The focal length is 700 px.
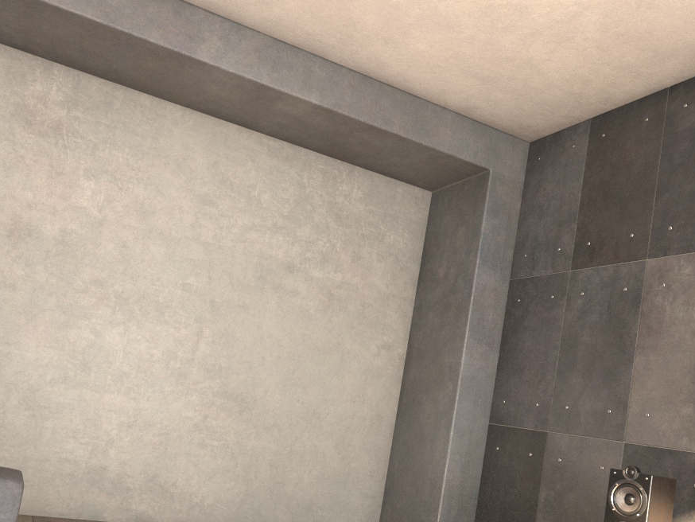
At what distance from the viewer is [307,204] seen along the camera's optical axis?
5.16m

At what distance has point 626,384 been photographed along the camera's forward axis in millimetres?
3813

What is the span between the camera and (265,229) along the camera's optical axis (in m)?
4.99

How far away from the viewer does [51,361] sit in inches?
168

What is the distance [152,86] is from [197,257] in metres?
1.11

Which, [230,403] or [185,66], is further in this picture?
[230,403]

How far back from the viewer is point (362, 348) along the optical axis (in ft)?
17.1

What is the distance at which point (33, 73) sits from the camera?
14.6ft

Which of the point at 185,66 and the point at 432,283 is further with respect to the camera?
the point at 432,283

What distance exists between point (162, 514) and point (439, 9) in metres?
3.44

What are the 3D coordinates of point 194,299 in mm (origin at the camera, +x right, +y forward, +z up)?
(-1027, 4702, -260)

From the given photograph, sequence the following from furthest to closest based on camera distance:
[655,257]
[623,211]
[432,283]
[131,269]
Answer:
[432,283] → [131,269] → [623,211] → [655,257]

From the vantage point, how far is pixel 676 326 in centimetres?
364

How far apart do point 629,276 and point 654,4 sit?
140 centimetres

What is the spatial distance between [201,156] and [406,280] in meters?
1.79

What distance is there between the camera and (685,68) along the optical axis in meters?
3.94

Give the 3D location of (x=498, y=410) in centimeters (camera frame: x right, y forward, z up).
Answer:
(103, 470, -101)

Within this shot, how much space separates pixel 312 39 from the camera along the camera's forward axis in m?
4.32

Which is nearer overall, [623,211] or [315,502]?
[623,211]

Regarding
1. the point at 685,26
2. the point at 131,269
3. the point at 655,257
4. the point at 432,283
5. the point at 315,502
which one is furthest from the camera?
the point at 432,283

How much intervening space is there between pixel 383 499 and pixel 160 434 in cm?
176

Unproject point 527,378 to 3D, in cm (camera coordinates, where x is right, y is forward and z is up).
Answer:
(117, 453, -76)

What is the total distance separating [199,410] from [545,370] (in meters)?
2.28
